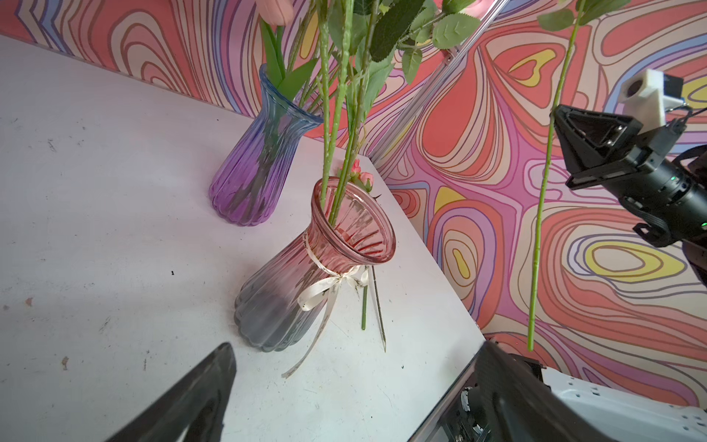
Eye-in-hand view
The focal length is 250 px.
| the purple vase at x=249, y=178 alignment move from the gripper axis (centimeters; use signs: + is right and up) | -15.3, -2.9 |
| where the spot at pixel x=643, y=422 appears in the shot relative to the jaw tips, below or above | below |
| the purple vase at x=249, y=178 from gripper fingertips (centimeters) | 33.0 |
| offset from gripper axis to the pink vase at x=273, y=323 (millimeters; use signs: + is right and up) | -91, -139 |
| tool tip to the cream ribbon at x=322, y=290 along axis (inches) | 5.0 |
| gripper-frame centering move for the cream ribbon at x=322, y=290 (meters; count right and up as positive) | -0.030, -0.082 |
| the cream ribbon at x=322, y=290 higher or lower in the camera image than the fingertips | higher |
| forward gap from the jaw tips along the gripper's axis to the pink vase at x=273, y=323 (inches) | 5.5 |
